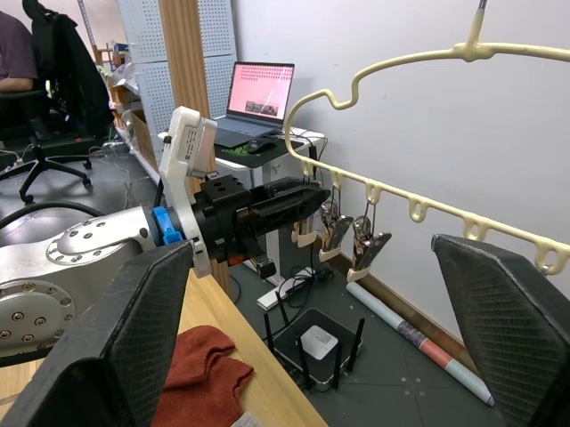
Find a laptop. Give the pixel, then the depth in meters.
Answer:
(254, 101), 1.303 meters

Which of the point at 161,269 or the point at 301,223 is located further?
the point at 301,223

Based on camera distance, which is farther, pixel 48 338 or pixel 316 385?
pixel 316 385

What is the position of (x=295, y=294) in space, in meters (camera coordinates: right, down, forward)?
(0.041, 0.331, 1.389)

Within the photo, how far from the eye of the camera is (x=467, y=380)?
102.8cm

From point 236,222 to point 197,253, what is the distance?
0.033m

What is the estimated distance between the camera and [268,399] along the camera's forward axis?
0.362m

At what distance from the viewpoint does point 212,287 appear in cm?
50.8

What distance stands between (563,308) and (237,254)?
0.206 metres

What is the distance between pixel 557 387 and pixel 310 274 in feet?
4.601

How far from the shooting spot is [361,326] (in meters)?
1.021

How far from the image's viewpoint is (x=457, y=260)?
9.5cm

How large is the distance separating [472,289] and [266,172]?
1.101 meters

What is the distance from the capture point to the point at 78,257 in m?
0.202

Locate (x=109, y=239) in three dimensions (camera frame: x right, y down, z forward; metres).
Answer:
(-0.108, 0.018, 0.214)

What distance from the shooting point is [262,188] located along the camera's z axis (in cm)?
28.7

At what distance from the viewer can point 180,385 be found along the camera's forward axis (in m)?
0.361

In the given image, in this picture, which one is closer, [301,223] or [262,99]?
[301,223]
